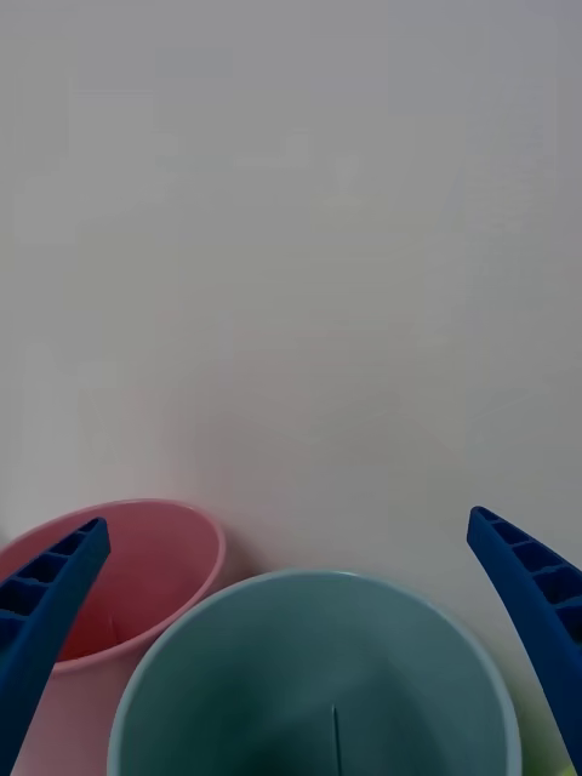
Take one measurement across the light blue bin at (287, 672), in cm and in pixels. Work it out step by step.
Physical span ≈ 16.4 cm
Edges: (135, 673), (497, 673)
Apparent span = 497 - 135 = 362 px
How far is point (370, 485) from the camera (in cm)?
27.2
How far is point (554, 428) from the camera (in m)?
0.203
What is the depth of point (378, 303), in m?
0.237
